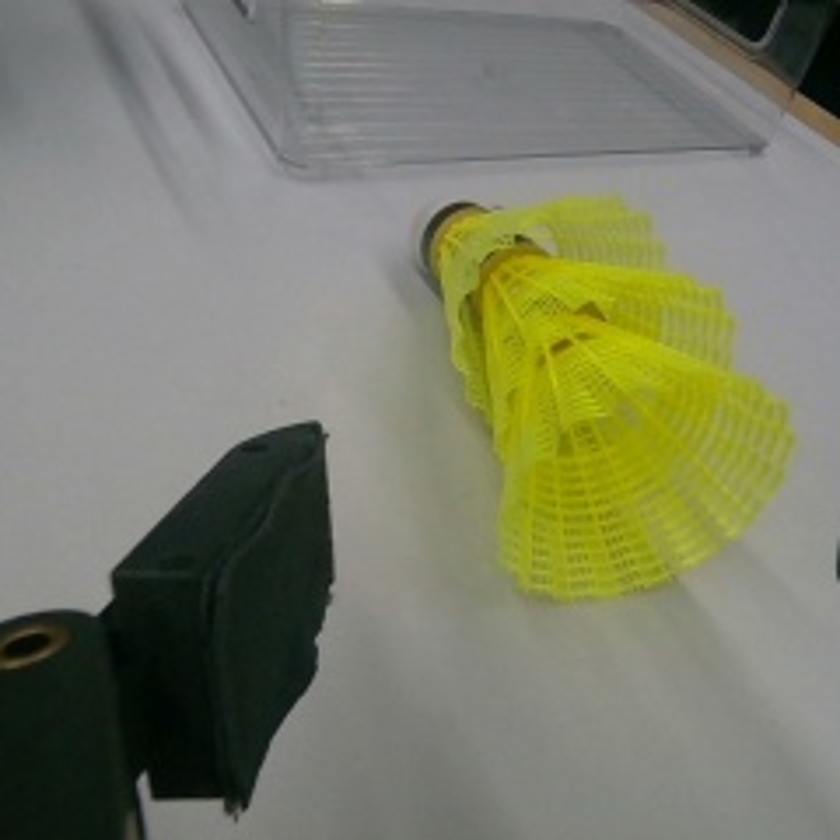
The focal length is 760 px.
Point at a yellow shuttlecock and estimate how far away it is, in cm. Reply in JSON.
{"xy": [642, 439], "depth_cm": 18.6}
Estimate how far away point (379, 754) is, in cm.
14.1
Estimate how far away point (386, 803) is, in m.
0.135
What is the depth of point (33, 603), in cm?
14.4
